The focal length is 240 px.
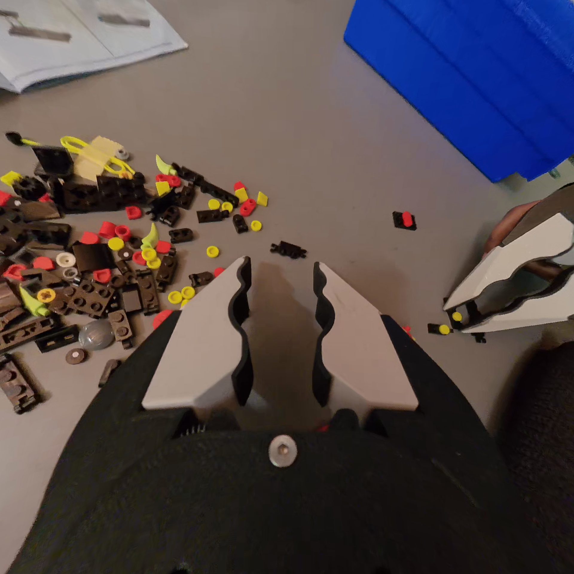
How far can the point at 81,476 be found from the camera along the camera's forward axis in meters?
0.049

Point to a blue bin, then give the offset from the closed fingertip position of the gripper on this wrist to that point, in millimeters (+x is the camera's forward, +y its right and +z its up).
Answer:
(481, 77), offset (96, 200, 201)

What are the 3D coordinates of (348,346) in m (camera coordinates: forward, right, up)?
(0.080, 0.020, -0.020)

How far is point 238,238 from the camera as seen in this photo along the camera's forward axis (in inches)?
6.89

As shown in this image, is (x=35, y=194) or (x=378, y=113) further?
(x=378, y=113)

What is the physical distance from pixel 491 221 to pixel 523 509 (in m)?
0.272

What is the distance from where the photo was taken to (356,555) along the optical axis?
0.125ft

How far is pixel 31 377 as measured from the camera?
11.7 centimetres

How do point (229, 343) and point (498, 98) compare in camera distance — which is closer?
point (229, 343)

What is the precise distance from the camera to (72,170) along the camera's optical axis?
0.493 feet

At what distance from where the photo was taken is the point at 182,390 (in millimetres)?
66

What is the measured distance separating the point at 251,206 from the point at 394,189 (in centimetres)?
15.6

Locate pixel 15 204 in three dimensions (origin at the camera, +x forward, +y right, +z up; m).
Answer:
(0.133, -0.150, 0.046)

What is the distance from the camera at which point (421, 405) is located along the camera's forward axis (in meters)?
0.063

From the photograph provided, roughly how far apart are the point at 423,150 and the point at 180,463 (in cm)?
35.5

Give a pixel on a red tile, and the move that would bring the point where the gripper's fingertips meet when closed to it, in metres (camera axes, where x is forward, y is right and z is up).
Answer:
(404, 220), offset (0.077, 0.112, 0.049)

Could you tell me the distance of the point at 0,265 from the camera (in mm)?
122

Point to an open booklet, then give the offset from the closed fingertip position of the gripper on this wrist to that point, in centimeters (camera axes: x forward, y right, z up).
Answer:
(77, 37), offset (2.4, -15.4, 16.9)

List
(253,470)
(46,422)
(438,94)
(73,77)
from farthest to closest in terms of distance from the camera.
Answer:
(438,94)
(73,77)
(46,422)
(253,470)

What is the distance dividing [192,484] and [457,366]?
0.229 meters
